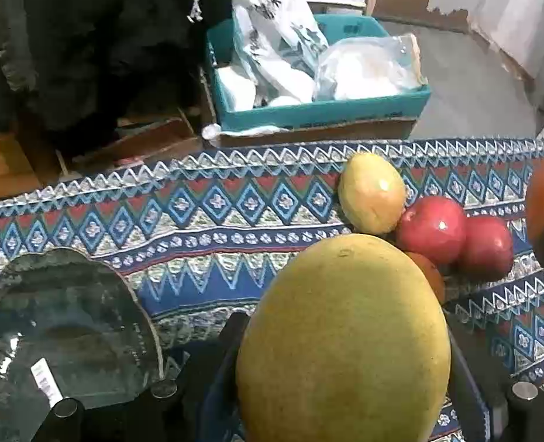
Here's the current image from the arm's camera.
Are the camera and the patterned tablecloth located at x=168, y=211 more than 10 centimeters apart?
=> yes
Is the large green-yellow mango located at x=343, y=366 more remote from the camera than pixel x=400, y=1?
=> no
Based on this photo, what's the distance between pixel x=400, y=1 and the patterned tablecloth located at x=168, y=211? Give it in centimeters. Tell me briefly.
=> Estimated: 164.4 centimeters.
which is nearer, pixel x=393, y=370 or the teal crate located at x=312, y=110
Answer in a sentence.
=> The nearer one is pixel x=393, y=370.
